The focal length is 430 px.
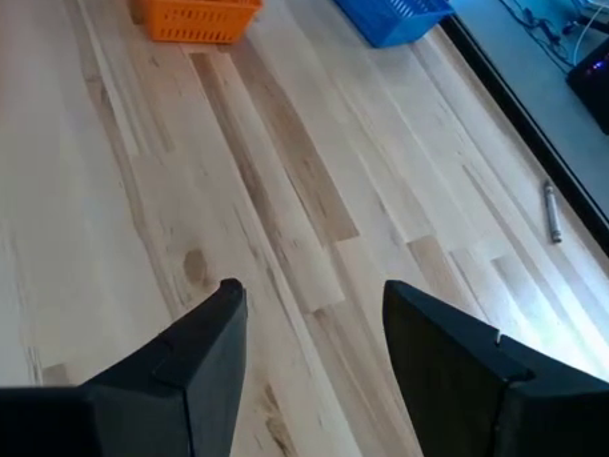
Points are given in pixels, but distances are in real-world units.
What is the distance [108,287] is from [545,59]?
322.1cm

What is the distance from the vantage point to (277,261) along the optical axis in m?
0.349

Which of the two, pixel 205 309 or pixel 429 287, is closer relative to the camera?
pixel 205 309

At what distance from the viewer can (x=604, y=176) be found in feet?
7.768

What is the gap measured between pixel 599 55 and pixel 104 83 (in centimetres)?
313.4

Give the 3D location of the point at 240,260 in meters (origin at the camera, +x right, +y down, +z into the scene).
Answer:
(-0.051, 0.025, 0.336)

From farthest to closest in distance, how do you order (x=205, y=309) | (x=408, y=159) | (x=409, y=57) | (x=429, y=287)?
1. (x=409, y=57)
2. (x=408, y=159)
3. (x=429, y=287)
4. (x=205, y=309)

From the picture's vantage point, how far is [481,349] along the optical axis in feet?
0.232

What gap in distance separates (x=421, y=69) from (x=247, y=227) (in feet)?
1.176

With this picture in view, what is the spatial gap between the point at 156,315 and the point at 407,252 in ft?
0.761

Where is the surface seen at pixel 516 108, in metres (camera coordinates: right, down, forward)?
(0.282, -0.160, 0.587)

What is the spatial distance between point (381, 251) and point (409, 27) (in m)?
0.304

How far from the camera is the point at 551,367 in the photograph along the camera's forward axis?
6.6 cm

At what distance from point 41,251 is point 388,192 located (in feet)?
1.011

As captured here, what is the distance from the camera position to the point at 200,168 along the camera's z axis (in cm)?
36.1

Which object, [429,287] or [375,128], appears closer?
[429,287]

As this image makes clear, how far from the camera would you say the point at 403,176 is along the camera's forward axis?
0.456 metres

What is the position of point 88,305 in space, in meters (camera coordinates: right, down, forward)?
(-0.143, 0.051, 0.276)

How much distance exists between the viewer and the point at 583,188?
55.1 centimetres

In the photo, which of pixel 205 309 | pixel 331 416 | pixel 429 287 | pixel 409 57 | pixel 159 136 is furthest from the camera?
pixel 409 57

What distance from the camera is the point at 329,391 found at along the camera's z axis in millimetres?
315

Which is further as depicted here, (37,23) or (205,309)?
(37,23)

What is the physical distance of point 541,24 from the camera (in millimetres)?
3030
